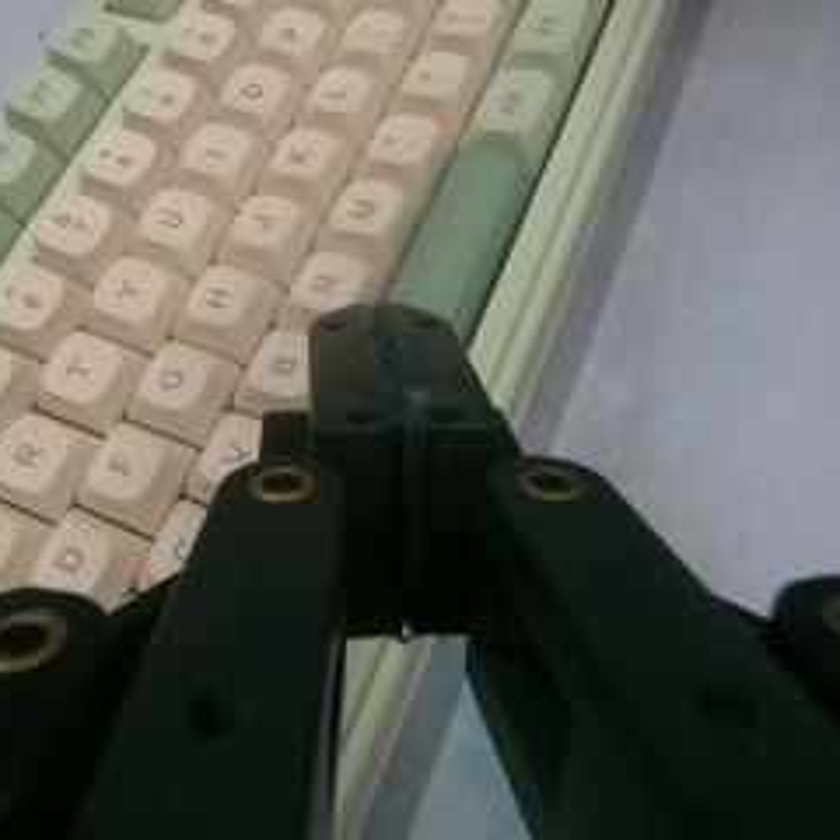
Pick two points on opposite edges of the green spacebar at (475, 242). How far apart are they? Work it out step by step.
Physical size ≈ 1.7 cm
Edge pixels: (424, 220), (504, 255)
Size in the image = √((504 − 424)² + (255 − 220)²) = 87 px
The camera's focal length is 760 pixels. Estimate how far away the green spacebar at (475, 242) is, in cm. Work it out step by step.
Distance from the camera = focal length × physical size / size in the image = 760 × 1.7 / 87 = 14.9 cm
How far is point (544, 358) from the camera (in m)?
0.158
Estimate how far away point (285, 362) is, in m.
0.141
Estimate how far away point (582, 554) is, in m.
0.068
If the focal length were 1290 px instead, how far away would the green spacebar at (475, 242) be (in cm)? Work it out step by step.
Distance from the camera = focal length × physical size / size in the image = 1290 × 1.7 / 87 = 25.2 cm
